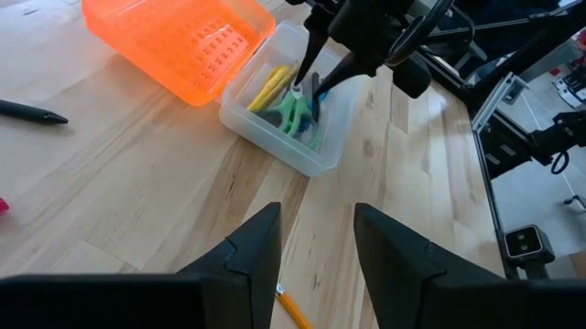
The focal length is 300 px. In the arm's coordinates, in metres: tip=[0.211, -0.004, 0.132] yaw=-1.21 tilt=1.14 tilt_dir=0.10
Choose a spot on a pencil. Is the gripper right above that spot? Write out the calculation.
Pencil: at (284, 297)
Where the gripper would land: (210, 313)
Gap right in the image ≈ 0.054 m
Gap up in the image ≈ 0.018 m
Image right, in the arm's axes = (cos(yaw), sin(yaw)) = (cos(-1.21), sin(-1.21)) = (0.353, -0.936)
Image up, in the arm's axes = (-sin(yaw), cos(yaw)) = (0.936, 0.353)
Move = gap right × image right + gap up × image up = 0.054 × (0.353, -0.936) + 0.018 × (0.936, 0.353) = (0.036, -0.044) m
New position = tip + move = (0.211, -0.004) + (0.036, -0.044) = (0.247, -0.048) m
Distance to move = √(0.036² + (-0.044)²) = 0.057 m
Lined up (within 0.02 m)? 0.057 ≥ 0.02, so no
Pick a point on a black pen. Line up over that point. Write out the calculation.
Black pen: at (19, 111)
Where the gripper would land: (210, 313)
Gap right in the image ≈ -0.162 m
Gap up in the image ≈ 0.106 m
Image right, in the arm's axes = (cos(yaw), sin(yaw)) = (cos(-1.21), sin(-1.21)) = (0.353, -0.936)
Image up, in the arm's axes = (-sin(yaw), cos(yaw)) = (0.936, 0.353)
Move = gap right × image right + gap up × image up = -0.162 × (0.353, -0.936) + 0.106 × (0.936, 0.353) = (0.042, 0.189) m
New position = tip + move = (0.211, -0.004) + (0.042, 0.189) = (0.253, 0.185) m
Distance to move = √(0.042² + 0.189²) = 0.194 m
Lined up to begin with (within 0.02 m)? 0.194 ≥ 0.02, so no
